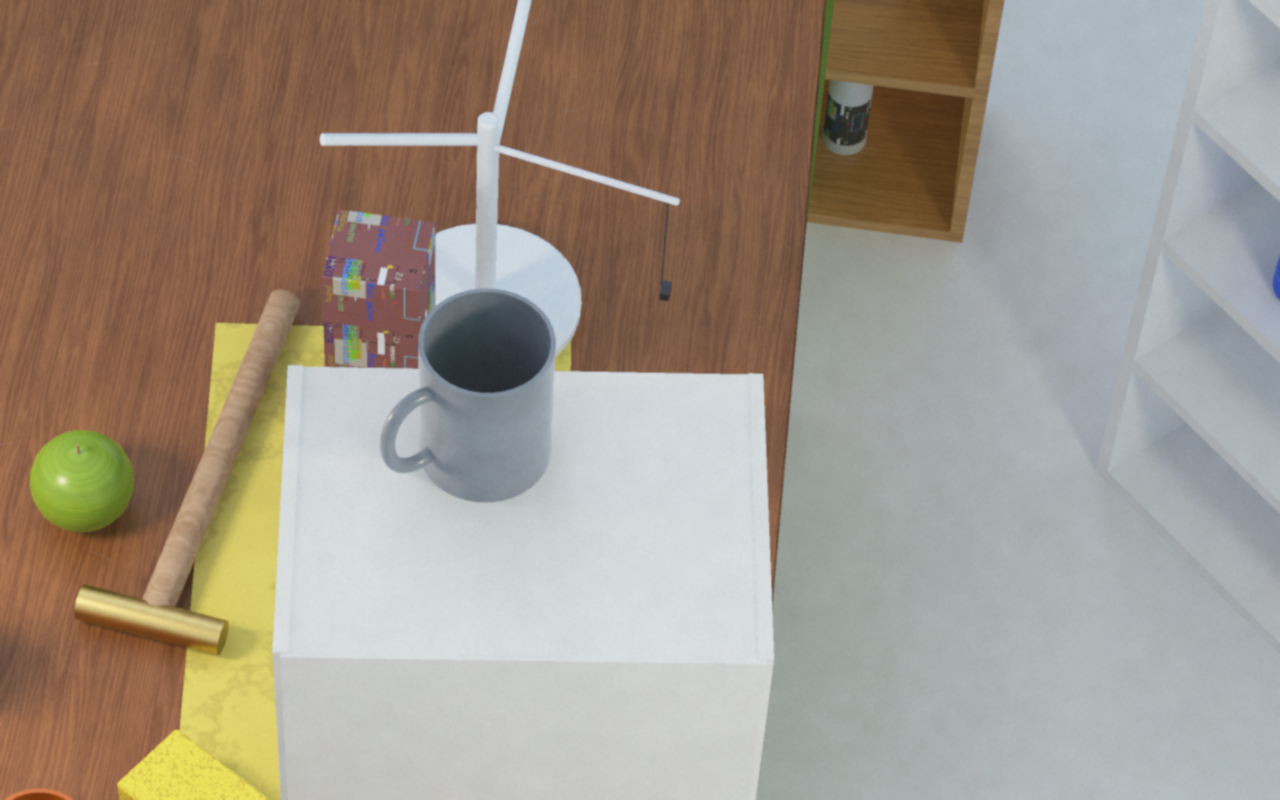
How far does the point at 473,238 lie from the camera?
3.101m

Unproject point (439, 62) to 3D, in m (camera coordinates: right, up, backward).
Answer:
(-0.166, 0.279, -3.231)

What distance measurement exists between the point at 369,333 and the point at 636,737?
0.519 m

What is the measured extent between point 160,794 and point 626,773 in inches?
16.34

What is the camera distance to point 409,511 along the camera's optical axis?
2459 millimetres

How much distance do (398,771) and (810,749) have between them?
4.254 feet

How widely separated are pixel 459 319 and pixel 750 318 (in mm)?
673

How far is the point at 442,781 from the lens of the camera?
2508 millimetres

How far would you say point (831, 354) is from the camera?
4040 mm

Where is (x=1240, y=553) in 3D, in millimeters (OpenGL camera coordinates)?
(598, -153, -3893)

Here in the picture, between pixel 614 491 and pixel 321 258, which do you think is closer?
pixel 614 491

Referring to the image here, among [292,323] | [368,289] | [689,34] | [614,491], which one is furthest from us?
[689,34]

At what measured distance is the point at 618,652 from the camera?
2402mm

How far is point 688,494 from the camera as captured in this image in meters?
2.477

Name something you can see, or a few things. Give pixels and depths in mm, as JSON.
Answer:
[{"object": "mug", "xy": [477, 426], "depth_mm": 2402}]

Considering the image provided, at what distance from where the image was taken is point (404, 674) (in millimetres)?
2407

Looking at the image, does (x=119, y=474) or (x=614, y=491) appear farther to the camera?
(x=119, y=474)

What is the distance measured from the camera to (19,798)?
8.814 ft
